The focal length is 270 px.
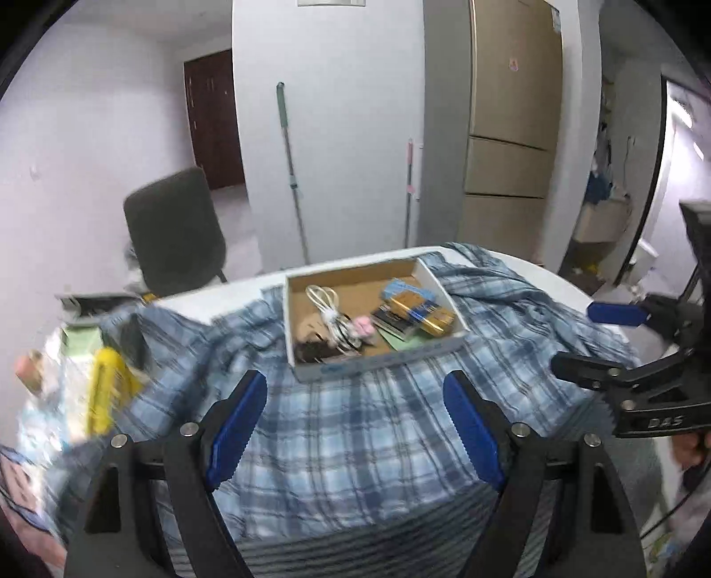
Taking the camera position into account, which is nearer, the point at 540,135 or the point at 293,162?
the point at 540,135

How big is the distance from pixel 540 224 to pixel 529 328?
3.733 ft

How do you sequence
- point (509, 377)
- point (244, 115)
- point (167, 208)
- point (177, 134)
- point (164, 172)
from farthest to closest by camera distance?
point (177, 134)
point (164, 172)
point (244, 115)
point (167, 208)
point (509, 377)

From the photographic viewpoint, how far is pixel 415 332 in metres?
0.39

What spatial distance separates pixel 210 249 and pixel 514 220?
4.674 ft

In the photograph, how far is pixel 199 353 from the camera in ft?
1.01

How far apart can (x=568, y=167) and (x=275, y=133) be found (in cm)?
159.7

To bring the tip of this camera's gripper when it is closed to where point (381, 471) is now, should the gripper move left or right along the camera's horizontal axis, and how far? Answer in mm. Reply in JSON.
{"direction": "right", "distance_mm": 28}

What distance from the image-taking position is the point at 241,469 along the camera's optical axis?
245 millimetres

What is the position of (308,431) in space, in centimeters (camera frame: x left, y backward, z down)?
(5.5, -29.2, 15.3)

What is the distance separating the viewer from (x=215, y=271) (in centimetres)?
115.0

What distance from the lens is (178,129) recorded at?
96.92 inches

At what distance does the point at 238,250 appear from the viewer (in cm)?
219.0

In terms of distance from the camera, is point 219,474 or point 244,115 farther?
point 244,115

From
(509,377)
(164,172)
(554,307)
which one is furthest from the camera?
(164,172)

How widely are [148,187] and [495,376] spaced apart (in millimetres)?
1103

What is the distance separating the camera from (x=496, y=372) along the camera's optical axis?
34.6 cm

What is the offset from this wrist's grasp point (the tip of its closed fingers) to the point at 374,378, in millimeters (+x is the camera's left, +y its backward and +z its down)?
(-25, -219, 68)

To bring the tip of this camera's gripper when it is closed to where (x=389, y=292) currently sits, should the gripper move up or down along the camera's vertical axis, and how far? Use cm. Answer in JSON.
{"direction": "up", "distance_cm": 4.7}

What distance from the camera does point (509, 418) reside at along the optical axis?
0.28m

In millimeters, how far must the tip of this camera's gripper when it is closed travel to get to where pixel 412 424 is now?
210

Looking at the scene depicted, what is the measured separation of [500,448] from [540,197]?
1.45 meters

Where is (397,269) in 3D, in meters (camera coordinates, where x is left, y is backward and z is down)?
(-0.078, -0.492, -0.056)

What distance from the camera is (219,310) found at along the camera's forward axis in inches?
18.07

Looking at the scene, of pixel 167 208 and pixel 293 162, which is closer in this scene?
pixel 167 208

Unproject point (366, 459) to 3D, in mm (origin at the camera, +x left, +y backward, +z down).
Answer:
(-13, -263, 175)

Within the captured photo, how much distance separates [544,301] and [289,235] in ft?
4.50
